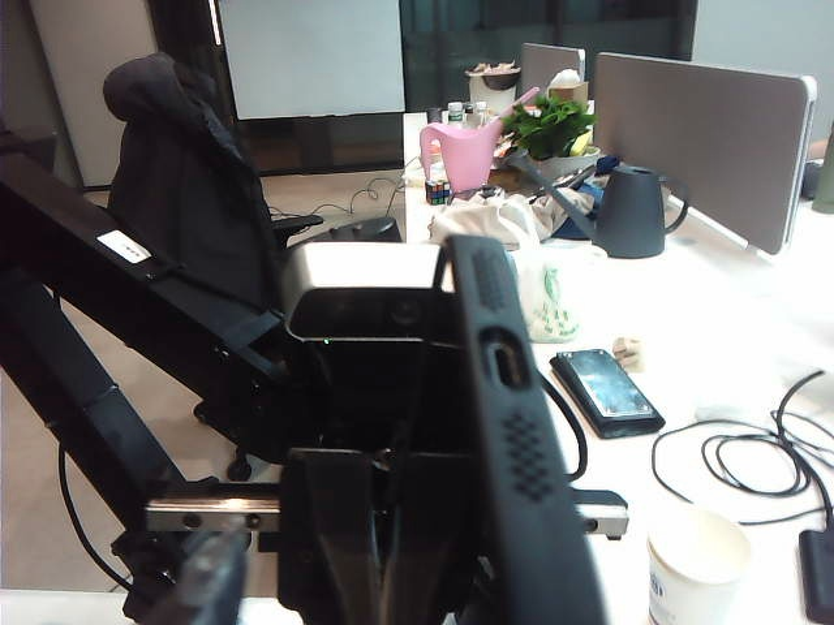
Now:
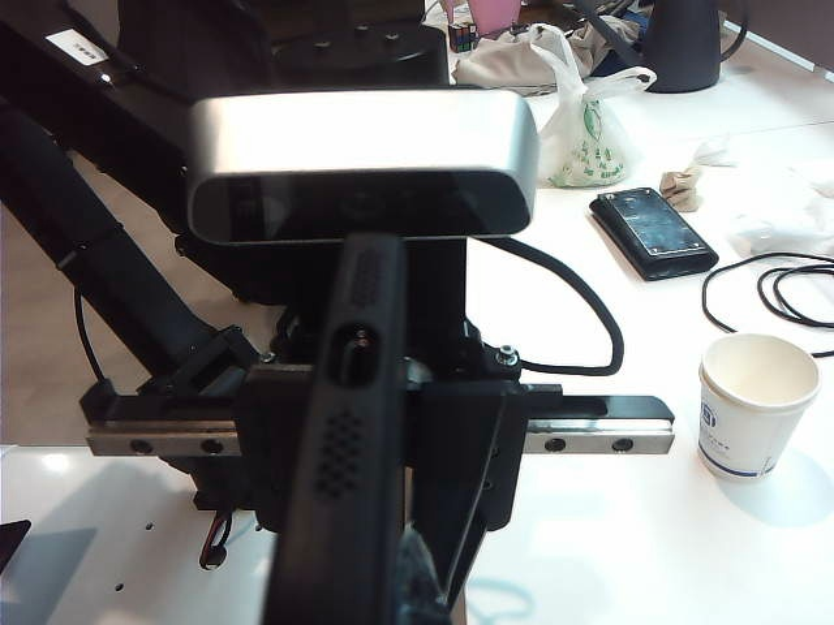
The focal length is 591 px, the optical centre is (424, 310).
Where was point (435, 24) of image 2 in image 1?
[414, 179]
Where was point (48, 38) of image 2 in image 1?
[99, 239]
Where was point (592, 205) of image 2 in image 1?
[551, 361]
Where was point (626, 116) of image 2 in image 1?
[581, 281]
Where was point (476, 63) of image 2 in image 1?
[449, 218]
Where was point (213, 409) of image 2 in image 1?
moved
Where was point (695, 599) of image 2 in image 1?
out of view
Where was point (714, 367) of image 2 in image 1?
[660, 541]
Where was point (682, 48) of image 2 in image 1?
[630, 222]
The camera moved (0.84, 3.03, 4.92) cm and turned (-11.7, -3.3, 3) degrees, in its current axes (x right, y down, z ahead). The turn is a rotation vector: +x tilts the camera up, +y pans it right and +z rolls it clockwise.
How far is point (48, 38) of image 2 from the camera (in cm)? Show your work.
Match in image 1: (99, 239)
Lens distortion: small
Without the rotation = (99, 239) rotated by (11.7, 3.3, -3) degrees = (123, 133)
Shift in y = 133 - 38 = 95 px
Pixels from centre = 133 - 310 = -177 px
Depth = (focal length * move down - pixels from centre * move ahead) / shift = (591 * 3.03 - (-177) * 4.92) / 95 = (1790.73 - (-870.84)) / 95 = 2661.57 / 95 = 28.0 cm
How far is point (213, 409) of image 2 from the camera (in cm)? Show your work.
Match in image 1: it moved, so can't triangulate
Depth by eye ~ 17.1 cm
